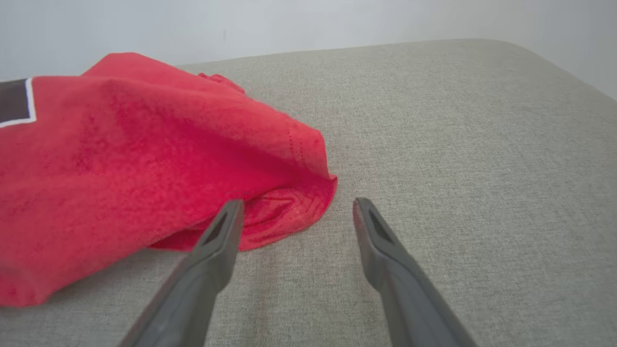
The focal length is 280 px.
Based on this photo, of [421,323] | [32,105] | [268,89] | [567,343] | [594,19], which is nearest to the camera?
[421,323]

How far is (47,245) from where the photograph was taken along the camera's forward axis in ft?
0.41

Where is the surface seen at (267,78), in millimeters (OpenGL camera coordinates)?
(-45, 106, -316)

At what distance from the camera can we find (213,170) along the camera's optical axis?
150 millimetres

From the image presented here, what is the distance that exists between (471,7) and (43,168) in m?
0.66

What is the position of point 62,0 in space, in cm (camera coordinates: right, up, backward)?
(-46.4, 32.7, -51.5)

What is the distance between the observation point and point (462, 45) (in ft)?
1.22

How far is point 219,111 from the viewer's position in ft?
0.47

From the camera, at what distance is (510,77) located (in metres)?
0.28

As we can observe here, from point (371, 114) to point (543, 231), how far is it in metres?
0.14

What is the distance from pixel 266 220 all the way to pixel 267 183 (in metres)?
0.02

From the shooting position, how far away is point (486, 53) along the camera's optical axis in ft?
1.13

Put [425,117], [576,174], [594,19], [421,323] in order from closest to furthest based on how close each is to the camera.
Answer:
[421,323]
[576,174]
[425,117]
[594,19]

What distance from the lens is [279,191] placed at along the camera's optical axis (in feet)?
0.52

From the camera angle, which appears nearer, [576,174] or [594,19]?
[576,174]

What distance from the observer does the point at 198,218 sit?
0.465 feet

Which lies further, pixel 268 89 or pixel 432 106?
pixel 268 89

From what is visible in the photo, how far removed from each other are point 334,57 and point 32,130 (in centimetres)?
30.8

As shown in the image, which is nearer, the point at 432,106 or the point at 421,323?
the point at 421,323

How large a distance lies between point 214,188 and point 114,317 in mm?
82

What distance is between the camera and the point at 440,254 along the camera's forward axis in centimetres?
14.0

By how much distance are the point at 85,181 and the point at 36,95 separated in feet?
0.18

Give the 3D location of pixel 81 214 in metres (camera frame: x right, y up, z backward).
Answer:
(-0.114, -0.020, -0.132)
